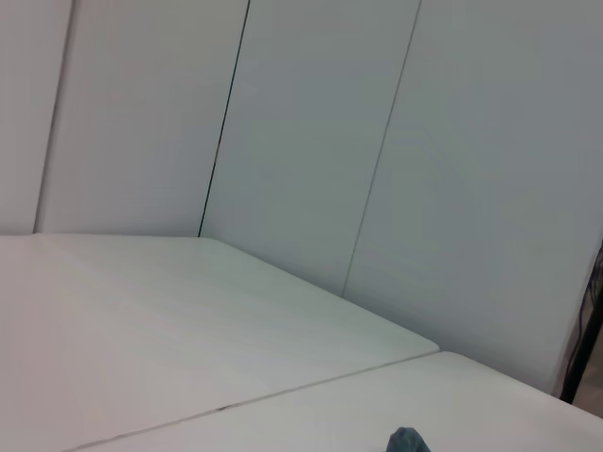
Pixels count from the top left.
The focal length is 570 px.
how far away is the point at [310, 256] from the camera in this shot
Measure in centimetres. 113.3 centimetres
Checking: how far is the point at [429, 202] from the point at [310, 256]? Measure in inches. 10.4 inches
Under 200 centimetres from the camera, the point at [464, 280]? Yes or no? yes
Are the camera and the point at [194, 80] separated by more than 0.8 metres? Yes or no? yes
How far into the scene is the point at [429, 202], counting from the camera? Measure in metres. 0.996 metres
